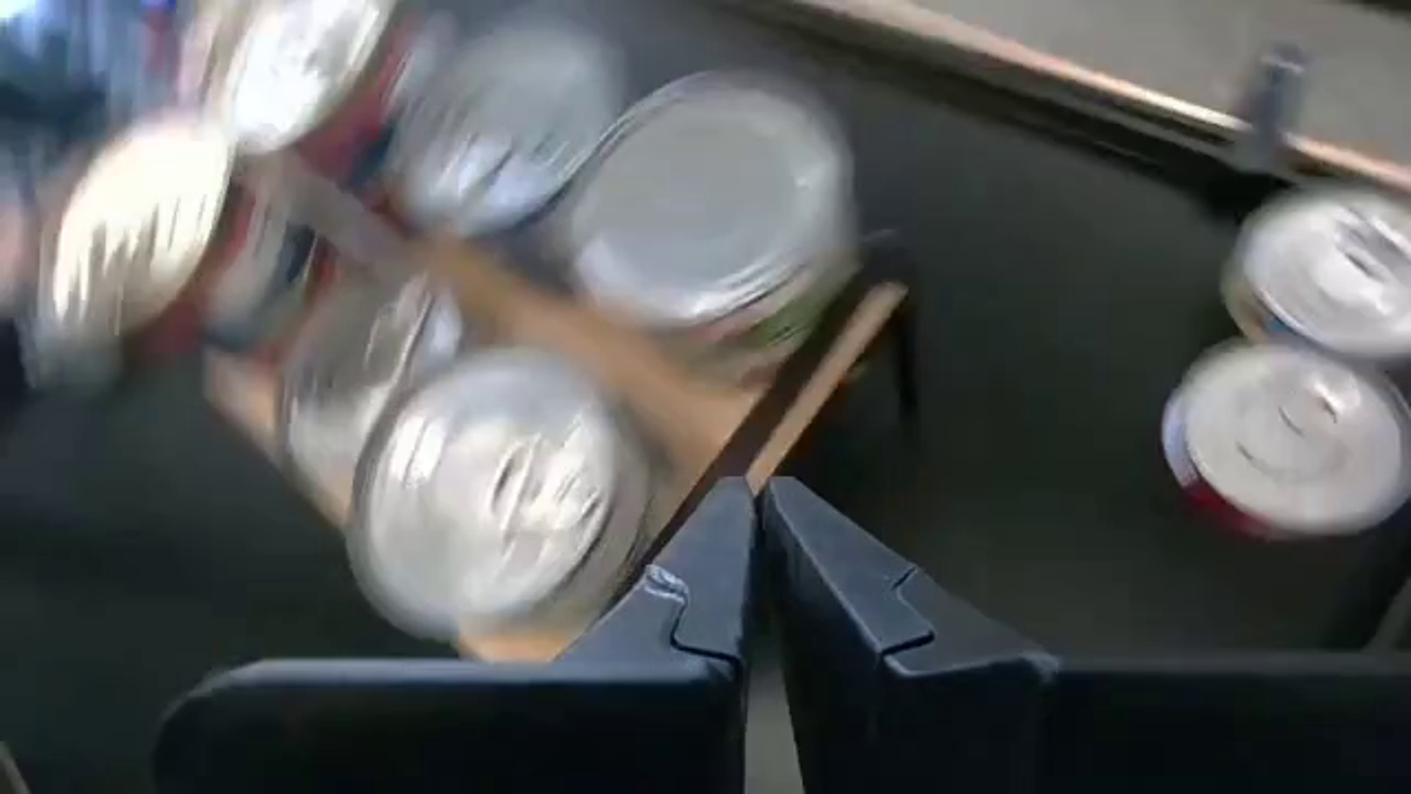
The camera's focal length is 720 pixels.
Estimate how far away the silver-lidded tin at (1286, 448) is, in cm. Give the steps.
Physical size ≈ 8.7 cm
Opposite edges: (1286, 347), (1286, 539)
Apparent size = 539 − 347 = 192 px
Depth = focal length × physical size ÷ apparent size = 720 × 8.7 ÷ 192 = 32.6 cm
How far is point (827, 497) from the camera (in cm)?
39.0
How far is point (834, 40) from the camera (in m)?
0.480
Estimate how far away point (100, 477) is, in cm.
53.0
